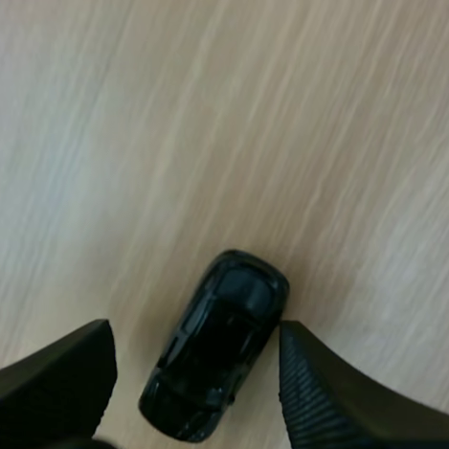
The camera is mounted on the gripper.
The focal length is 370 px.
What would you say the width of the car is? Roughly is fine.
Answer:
3 cm
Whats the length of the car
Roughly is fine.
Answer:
7 cm
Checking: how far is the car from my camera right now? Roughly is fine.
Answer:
12 cm
